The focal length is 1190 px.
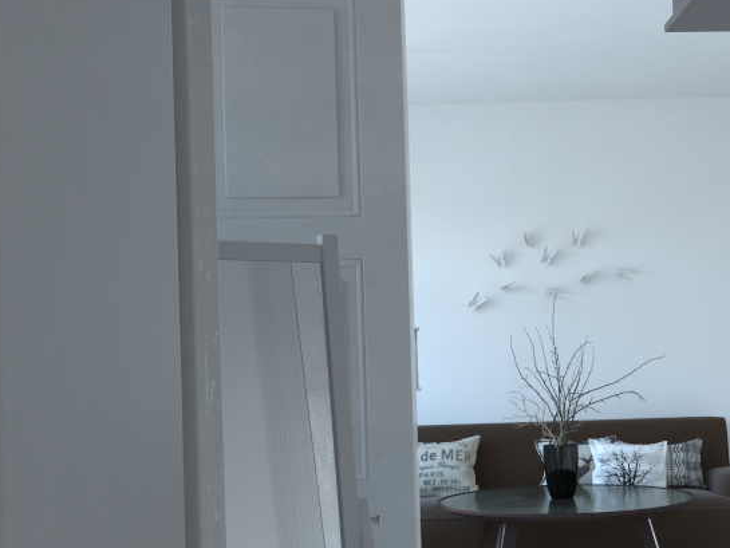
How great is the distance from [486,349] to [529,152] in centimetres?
125

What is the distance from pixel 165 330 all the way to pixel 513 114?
7.01 metres

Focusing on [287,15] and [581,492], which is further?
[581,492]

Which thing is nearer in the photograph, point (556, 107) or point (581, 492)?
point (581, 492)

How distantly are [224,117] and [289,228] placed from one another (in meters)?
0.34

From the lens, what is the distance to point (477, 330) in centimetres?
729

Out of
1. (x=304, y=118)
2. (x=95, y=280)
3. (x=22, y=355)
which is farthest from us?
(x=304, y=118)

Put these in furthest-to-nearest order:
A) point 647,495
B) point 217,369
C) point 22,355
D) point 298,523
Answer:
point 647,495, point 298,523, point 217,369, point 22,355

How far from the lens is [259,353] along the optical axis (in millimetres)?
2578

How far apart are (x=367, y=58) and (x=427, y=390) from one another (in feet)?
13.8

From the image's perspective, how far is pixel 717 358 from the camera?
716 cm

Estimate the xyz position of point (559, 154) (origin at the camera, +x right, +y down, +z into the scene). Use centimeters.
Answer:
(120, -74, 733)

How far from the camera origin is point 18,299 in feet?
1.12

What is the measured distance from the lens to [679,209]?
7.25 metres

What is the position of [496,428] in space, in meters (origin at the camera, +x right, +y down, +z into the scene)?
(0.78, 0.92, 7.01)

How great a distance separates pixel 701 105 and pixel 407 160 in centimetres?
420

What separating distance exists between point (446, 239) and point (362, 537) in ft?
15.8

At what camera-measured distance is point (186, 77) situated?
0.59 m

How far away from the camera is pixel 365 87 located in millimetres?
3295

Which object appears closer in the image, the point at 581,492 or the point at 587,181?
the point at 581,492

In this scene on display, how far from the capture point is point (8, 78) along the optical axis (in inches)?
13.5

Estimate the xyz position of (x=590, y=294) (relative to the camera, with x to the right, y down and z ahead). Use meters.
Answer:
(1.39, 0.12, 7.25)

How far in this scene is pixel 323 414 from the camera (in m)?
2.63
